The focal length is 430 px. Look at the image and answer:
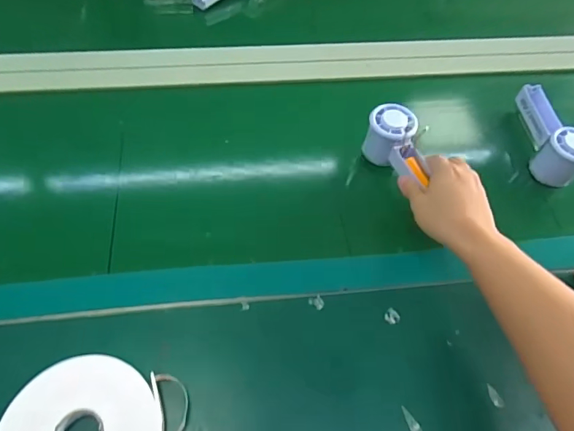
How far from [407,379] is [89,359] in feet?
1.033

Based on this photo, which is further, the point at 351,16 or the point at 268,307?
the point at 351,16

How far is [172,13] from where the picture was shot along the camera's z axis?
3.401 feet

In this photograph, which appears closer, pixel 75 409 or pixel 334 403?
pixel 75 409

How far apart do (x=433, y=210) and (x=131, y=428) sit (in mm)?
353

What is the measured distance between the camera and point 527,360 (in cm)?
35.6

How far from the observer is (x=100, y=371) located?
0.390m

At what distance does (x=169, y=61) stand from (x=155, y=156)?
43.6 centimetres

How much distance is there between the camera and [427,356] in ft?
1.491

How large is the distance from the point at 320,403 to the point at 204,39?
1.014 meters

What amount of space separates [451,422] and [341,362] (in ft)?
0.390

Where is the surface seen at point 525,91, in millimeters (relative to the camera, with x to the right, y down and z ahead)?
(345, -181, 643)

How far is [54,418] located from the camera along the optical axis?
370 mm

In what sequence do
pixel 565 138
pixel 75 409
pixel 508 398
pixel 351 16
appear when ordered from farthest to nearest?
1. pixel 351 16
2. pixel 565 138
3. pixel 508 398
4. pixel 75 409

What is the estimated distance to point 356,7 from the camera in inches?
51.44

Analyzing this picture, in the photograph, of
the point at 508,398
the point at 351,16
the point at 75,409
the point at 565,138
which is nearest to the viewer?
the point at 75,409

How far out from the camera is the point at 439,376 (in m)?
0.448

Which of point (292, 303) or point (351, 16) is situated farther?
point (351, 16)

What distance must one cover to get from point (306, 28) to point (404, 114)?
0.896 meters

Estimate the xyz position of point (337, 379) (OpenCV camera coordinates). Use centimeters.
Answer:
(5.3, 17.1, 45.8)

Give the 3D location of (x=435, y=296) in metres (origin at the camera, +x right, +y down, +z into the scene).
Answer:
(0.154, 0.085, 0.460)

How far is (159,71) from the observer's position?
3.852ft

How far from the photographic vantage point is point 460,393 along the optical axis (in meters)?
0.442
